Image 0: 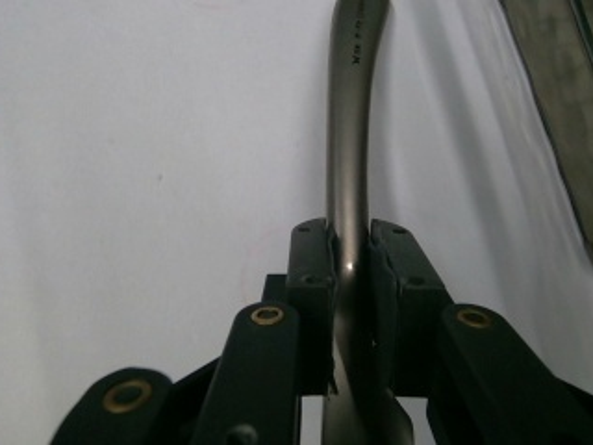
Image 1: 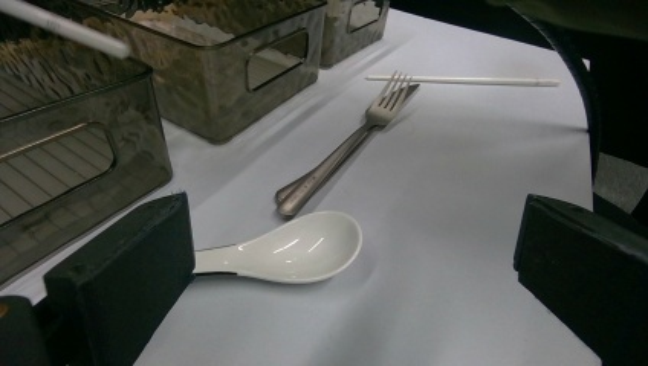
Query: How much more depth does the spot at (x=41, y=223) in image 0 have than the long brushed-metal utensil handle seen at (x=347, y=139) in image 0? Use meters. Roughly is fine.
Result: 0.04
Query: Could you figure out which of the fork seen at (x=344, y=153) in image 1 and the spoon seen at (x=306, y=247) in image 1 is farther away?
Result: fork
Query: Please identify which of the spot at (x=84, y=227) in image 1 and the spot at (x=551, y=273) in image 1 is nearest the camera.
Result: spot at (x=551, y=273) in image 1
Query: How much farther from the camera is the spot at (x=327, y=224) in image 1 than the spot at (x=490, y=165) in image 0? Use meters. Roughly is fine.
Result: 0.07
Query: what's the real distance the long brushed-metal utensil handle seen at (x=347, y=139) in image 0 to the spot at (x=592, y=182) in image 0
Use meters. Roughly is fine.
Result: 0.08
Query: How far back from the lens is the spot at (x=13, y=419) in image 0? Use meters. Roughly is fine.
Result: 0.13
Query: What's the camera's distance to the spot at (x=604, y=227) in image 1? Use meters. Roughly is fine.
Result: 0.06
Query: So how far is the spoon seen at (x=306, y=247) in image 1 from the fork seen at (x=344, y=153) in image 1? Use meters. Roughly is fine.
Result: 0.09
